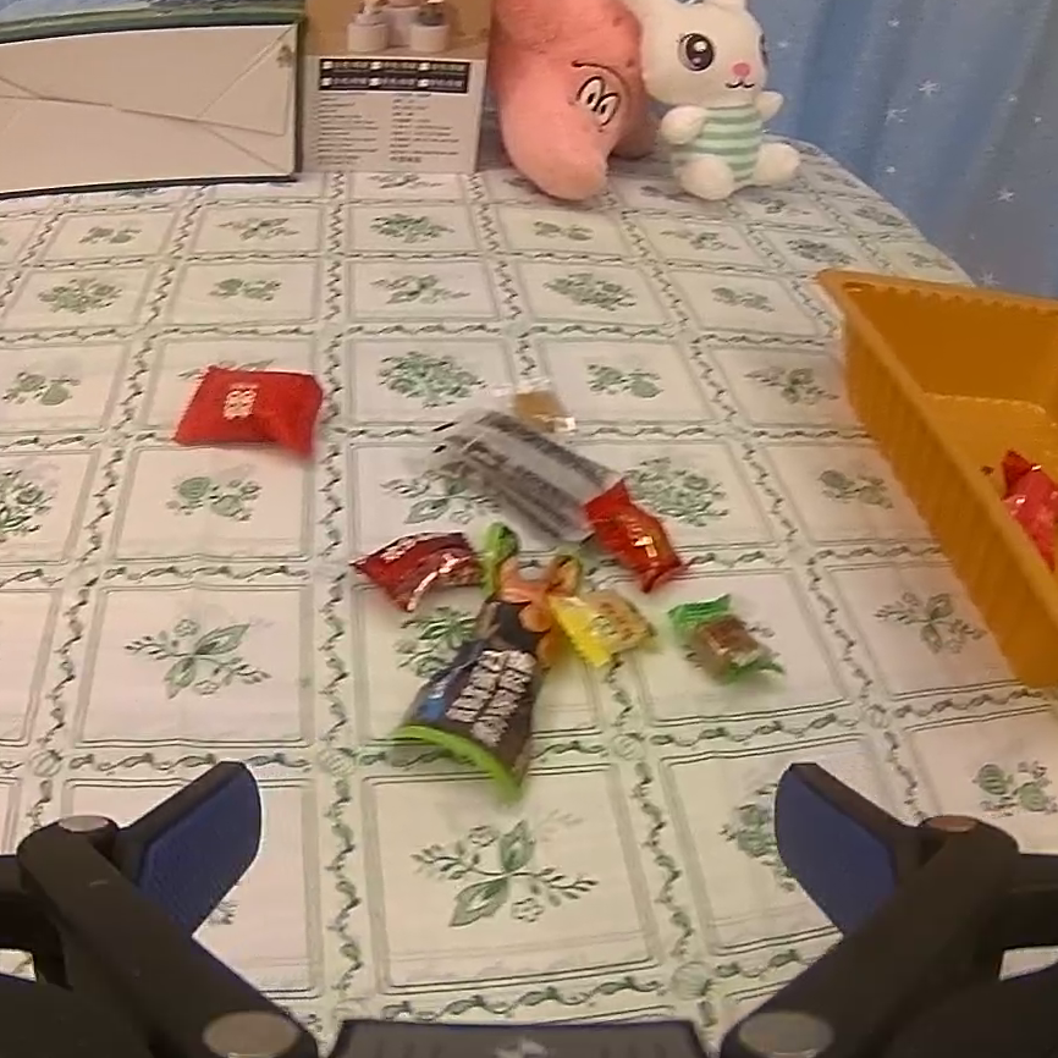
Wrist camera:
### Which side of the frame, right or left, would you cut away to lose the small brown cube at column 538, row 409 while keeping the red square packet at column 247, row 406?
right

### Which edge should a side-to-side scan start from, right or left, if the dark red packet at column 417, row 568 is meant to come after the green candy at column 727, row 643?
right

### Suppose you tipped the photo onto its side so its top edge faced right. Which of the dark red packet at column 417, row 568 or the small brown cube at column 538, row 409 would sit nearer the right edge?
the small brown cube

### Which horizontal direction in the camera image points from the green candy at column 727, row 643 toward the red square packet at column 247, row 406: right or left?
left

### If a pointer moved straight across the picture from left to right, would it pass the dark red packet at column 417, row 568 before the red-gold candy at column 638, row 543?
yes

